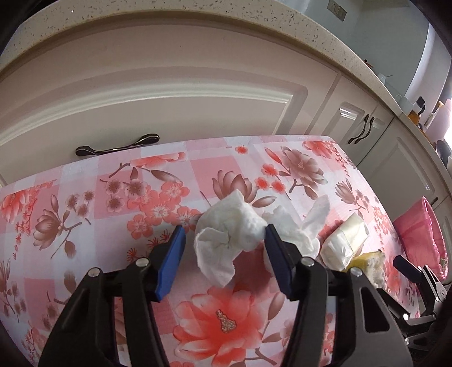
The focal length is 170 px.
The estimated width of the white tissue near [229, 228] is 54 millimetres.
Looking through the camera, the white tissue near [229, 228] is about 116 millimetres away.
